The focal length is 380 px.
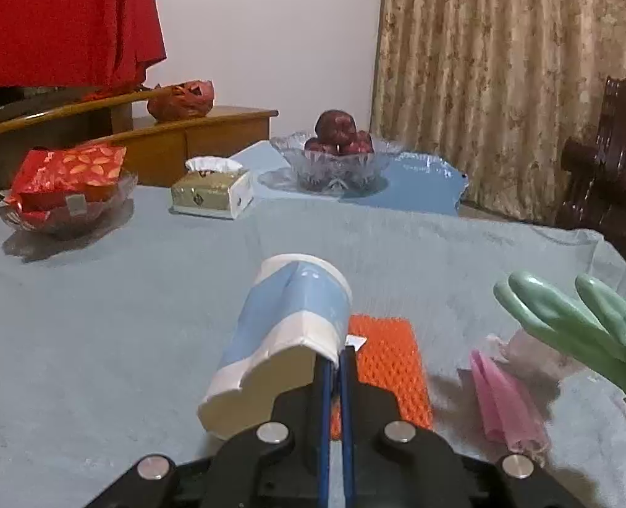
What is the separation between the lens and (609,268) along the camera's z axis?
415mm

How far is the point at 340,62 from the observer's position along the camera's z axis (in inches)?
89.48

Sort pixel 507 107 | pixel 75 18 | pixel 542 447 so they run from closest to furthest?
pixel 542 447
pixel 75 18
pixel 507 107

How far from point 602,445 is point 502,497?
10.16 inches

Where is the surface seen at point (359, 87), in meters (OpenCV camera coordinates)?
(0.317, -1.175, 2.478)

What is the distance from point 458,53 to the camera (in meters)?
2.038

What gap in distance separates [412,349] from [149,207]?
54.5cm

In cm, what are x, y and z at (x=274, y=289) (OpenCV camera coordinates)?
(-1.7, 1.5, 16.2)

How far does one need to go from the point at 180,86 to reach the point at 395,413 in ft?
4.915

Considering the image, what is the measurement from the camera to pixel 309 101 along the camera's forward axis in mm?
2219

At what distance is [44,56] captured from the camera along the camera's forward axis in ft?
2.885

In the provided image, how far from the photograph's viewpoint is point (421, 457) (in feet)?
0.219

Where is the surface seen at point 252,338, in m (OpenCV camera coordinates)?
(-0.024, 0.033, 0.148)

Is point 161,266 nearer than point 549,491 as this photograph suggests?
No

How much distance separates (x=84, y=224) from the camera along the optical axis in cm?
50.8

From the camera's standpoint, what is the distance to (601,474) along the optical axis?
0.591 feet

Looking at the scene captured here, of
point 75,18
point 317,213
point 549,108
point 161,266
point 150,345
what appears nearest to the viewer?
point 150,345

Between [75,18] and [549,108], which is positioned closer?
[75,18]

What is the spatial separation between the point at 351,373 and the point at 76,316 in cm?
36.9

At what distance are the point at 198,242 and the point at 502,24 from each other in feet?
7.438

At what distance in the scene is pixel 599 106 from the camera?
1.502m

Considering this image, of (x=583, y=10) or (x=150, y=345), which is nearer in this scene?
(x=150, y=345)

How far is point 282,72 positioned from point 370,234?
179.7cm
